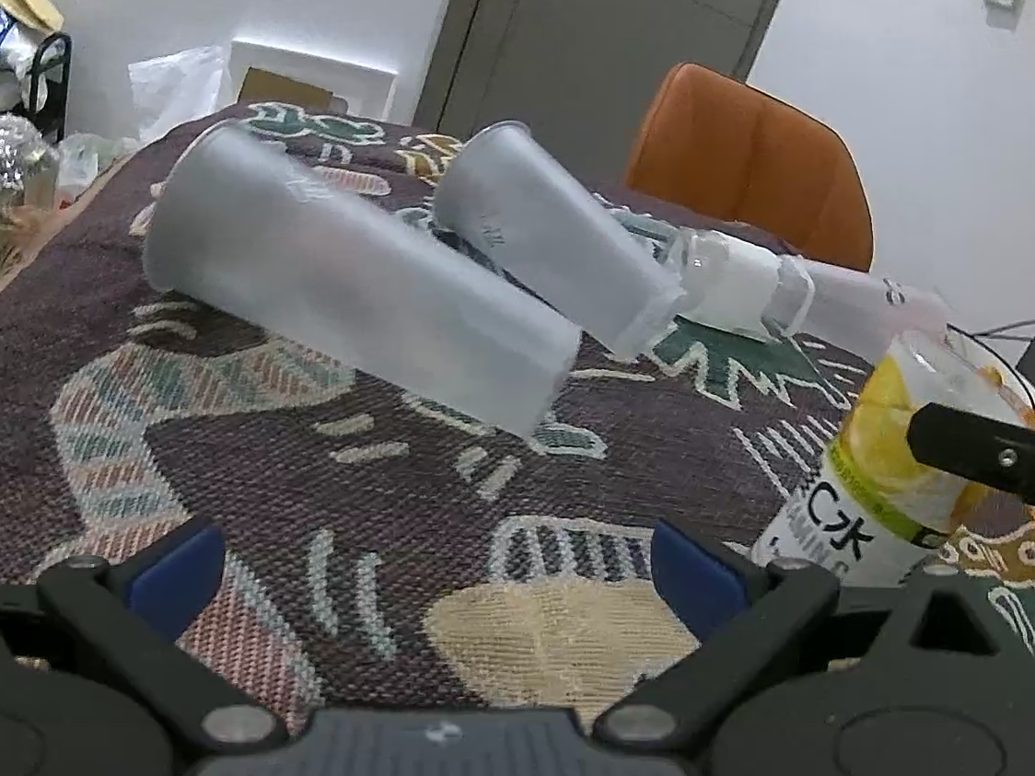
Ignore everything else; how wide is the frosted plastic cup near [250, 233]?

Approximately 6.5 centimetres

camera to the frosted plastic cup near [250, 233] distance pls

Approximately 26.9 centimetres

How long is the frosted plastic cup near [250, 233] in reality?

Approximately 18.0 centimetres

